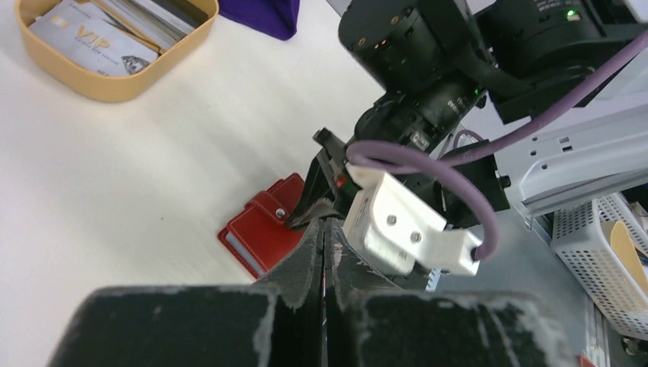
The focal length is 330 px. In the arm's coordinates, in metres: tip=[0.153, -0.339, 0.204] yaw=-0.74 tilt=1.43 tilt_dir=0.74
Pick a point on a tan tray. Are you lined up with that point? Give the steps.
Tan tray: pixel (102, 88)
Going straight down, the gripper lands at: (209, 298)
Error right in the image ~ -0.128 m
Error up in the image ~ 0.157 m
Image right, in the arm's axes = (cos(yaw), sin(yaw)) = (cos(-0.74), sin(-0.74)) = (0.738, -0.674)
Image up, in the arm's axes = (-sin(yaw), cos(yaw)) = (0.674, 0.738)
Move = error right * image right + error up * image up = -0.128 * (0.738, -0.674) + 0.157 * (0.674, 0.738) = (0.011, 0.202) m
Target = tip + move = (0.153, -0.339) + (0.011, 0.202) = (0.164, -0.137) m
Distance to move = sqrt(0.011**2 + 0.202**2) = 0.202 m
Lined up (within 0.02 m)? 0.202 >= 0.02, so no
